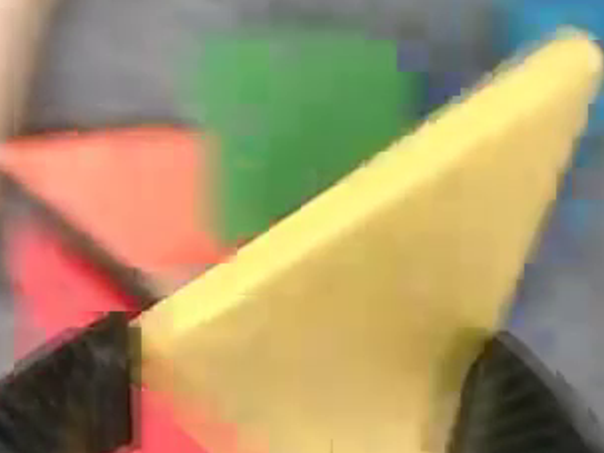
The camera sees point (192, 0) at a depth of 16 cm.
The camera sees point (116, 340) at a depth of 11 cm.
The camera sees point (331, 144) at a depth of 16 cm.
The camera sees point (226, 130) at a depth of 15 cm.
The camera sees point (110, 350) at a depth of 11 cm.
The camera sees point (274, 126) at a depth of 16 cm.
